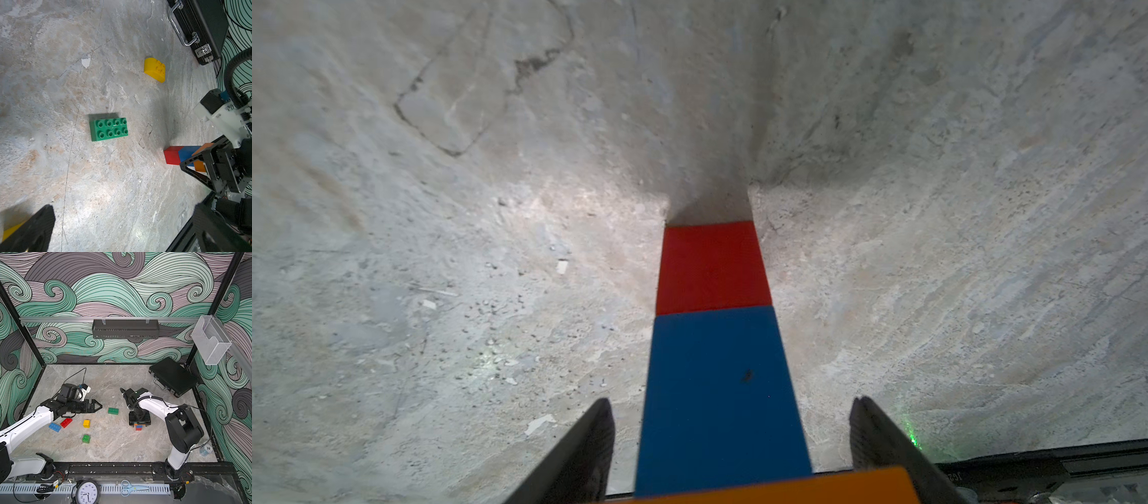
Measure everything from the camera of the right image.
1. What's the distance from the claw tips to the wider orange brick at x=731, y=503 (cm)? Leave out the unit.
4
